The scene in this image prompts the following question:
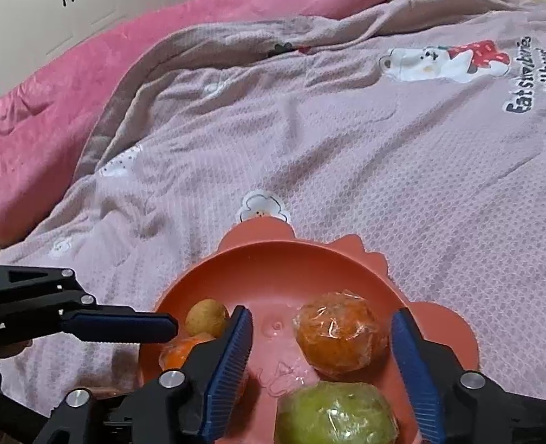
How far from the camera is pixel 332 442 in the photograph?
0.316ft

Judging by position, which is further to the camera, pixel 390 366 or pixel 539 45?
pixel 539 45

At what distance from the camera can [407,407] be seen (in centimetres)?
11.2

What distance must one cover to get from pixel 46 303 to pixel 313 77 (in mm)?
334

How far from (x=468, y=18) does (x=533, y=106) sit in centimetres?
33.5

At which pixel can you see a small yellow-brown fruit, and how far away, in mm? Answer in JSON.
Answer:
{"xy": [206, 316], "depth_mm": 170}

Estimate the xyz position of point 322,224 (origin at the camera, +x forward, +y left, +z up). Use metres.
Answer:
(0.204, -0.031, -0.001)

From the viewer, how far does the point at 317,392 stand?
0.373 ft

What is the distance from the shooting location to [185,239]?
227 mm

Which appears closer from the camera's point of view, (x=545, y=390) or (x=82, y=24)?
(x=545, y=390)

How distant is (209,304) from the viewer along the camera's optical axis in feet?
0.577

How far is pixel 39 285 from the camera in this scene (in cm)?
14.5

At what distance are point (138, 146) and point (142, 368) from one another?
10.94 inches

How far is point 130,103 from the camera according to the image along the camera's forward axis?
1.252 ft

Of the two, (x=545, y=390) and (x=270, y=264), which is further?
(x=270, y=264)

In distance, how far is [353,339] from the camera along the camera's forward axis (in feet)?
0.428

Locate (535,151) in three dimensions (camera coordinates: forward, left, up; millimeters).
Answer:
(178, -184, 53)

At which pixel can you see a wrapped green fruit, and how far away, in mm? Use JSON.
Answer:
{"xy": [336, 428], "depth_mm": 99}

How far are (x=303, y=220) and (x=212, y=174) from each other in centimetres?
9.8

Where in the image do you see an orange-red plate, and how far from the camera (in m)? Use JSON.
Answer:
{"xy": [260, 266], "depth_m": 0.191}
